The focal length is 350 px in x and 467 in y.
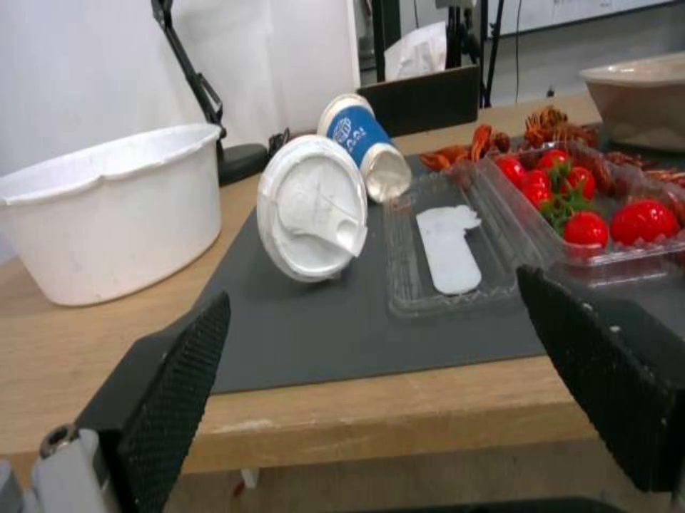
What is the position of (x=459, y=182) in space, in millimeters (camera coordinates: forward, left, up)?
(388, -132, 65)

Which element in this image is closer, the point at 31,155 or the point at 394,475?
the point at 31,155

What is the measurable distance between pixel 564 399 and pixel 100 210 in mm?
353

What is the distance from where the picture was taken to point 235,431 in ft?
0.636

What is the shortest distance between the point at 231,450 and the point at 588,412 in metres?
0.174

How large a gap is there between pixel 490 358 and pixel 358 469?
0.973 m

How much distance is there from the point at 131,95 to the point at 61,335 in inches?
24.57

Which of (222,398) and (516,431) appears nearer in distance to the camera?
(516,431)

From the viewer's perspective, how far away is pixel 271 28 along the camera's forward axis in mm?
703

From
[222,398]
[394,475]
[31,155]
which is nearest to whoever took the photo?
[222,398]

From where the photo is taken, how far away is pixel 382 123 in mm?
669

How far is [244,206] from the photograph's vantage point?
0.504m

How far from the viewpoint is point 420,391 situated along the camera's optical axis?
19.2cm

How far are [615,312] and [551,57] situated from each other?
302.3 centimetres

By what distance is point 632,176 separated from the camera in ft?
0.931

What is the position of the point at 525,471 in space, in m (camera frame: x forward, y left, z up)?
(0.982, -0.521, -0.449)

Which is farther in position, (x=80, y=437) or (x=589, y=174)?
(x=589, y=174)

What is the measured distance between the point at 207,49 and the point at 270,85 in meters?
0.143

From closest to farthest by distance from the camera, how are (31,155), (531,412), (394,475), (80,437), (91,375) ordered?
(80,437) < (531,412) < (91,375) < (31,155) < (394,475)

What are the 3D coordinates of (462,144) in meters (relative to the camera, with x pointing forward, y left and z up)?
(0.571, -0.197, 0.143)

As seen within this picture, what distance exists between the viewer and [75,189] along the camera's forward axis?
28.1 cm

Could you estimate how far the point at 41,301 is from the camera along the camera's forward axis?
1.205 ft

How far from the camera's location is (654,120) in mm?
376
